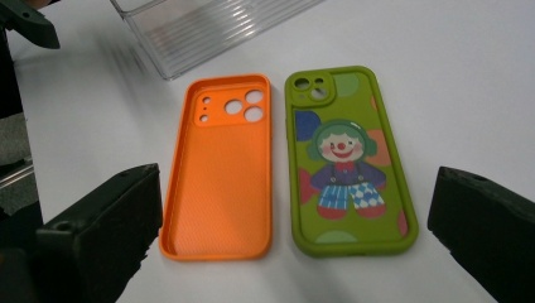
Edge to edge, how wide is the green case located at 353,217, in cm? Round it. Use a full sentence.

The true width of the green case located at 353,217 is 7 cm.

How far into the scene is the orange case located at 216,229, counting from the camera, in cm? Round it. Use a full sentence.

Looking through the camera, the orange case located at 216,229 is about 19 cm away.

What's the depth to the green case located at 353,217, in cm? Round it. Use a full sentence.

The green case located at 353,217 sits 17 cm from the camera.

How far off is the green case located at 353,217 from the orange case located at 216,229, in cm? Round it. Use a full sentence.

Measured point to point, the orange case located at 216,229 and the green case located at 353,217 are 9 cm apart.

